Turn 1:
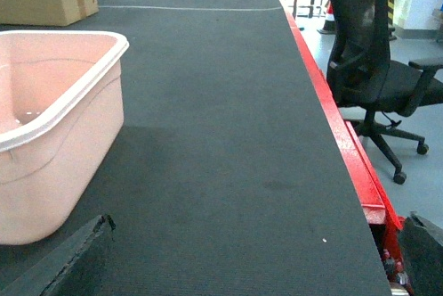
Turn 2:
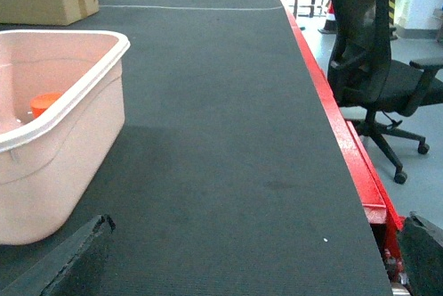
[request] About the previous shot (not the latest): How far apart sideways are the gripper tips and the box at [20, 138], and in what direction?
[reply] left 16.8 cm
